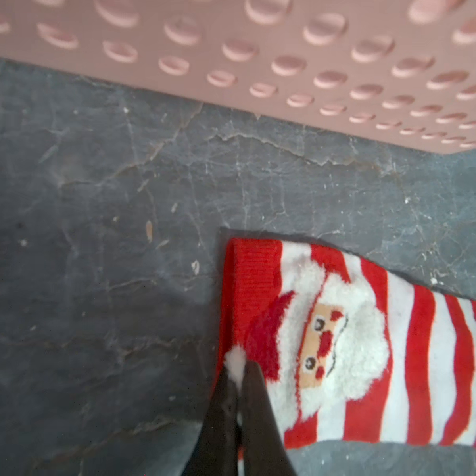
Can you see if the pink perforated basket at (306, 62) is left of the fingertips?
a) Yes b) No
b) No
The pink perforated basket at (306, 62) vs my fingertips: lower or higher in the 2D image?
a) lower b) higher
b) higher
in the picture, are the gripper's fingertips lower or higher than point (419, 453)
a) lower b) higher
b) higher
